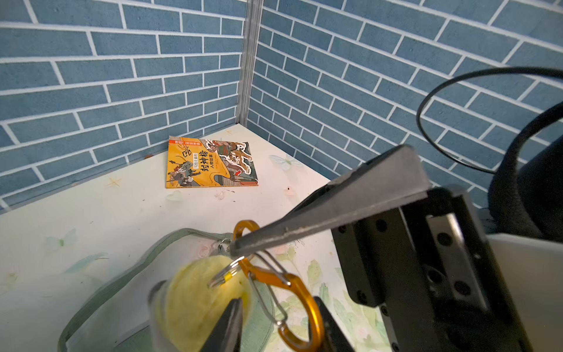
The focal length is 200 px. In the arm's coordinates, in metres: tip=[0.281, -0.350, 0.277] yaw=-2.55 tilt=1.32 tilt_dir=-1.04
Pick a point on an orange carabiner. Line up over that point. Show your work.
Orange carabiner: at (307, 301)
Where the gripper would land: below the image
Error right in the image ≈ 0.007 m
Error up in the image ≈ -0.007 m, after correcting for the viewing angle (in raw pixels, the point is above the landing spot)
Image right, in the arm's axes = (cos(yaw), sin(yaw)) = (cos(-2.55), sin(-2.55)) = (-0.830, -0.558)
Image up, in the arm's axes = (-sin(yaw), cos(yaw)) = (0.558, -0.830)
Move = error right × image right + error up × image up = 0.007 × (-0.830, -0.558) + (-0.007) × (0.558, -0.830) = (-0.010, 0.002) m
Goal = tip + move = (0.281, -0.350) + (-0.010, 0.002) = (0.271, -0.348) m
Length of the move = √((-0.010)² + 0.002²) = 0.010 m
Lined up already (within 0.02 m)? 0.010 < 0.02, so yes
